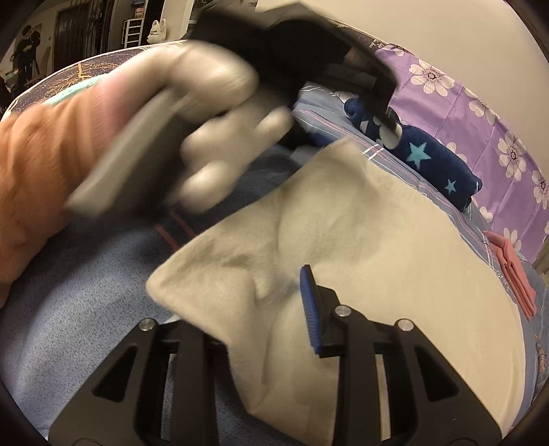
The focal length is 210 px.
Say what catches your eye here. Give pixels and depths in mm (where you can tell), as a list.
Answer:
- purple flowered pillow (480, 103)
- blue bed sheet (86, 326)
- cream cloth (377, 247): 142 mm
- folded pink garment (515, 271)

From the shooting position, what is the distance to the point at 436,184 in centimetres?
30.8

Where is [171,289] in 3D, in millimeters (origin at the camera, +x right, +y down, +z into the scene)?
(-41, 29, 74)

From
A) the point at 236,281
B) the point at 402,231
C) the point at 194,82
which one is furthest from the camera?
the point at 402,231

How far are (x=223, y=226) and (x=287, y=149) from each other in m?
0.143

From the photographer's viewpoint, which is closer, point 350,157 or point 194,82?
point 194,82

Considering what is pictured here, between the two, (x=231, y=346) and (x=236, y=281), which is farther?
(x=236, y=281)

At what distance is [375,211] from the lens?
16.9cm

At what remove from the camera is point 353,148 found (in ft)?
0.676

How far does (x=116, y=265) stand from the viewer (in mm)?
90

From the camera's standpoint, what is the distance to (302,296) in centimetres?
9.8

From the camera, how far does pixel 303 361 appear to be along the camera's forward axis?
0.081 metres

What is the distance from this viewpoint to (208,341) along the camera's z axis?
65mm

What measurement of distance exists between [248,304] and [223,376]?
0.117ft

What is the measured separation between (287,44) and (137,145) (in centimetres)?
9.1

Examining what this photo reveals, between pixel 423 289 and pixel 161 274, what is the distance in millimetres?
173

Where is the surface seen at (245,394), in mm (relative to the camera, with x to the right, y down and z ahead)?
(-12, 74, 65)

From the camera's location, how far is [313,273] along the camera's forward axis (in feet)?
0.379
